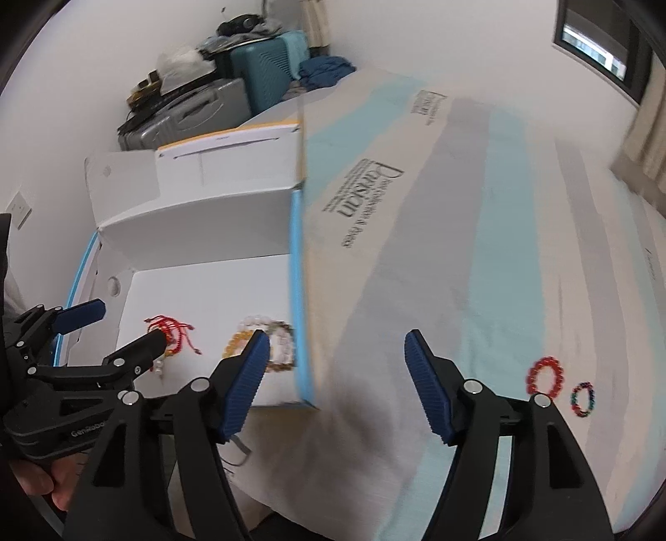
> Report the depth value at the surface at (410, 174). In inches, please.
Roughly 20.0 in
> Range to the surface at (368, 316), in inches?
Roughly 12.6 in
> What's the range from the camera to the surface at (204, 270), in inches?
Roughly 14.1 in
> I'd like the distance from the camera to the surface at (439, 397). In inches, please.
Roughly 2.9 in
> What distance separates the surface at (377, 477) from the camera, in inches?
Roughly 8.3 in
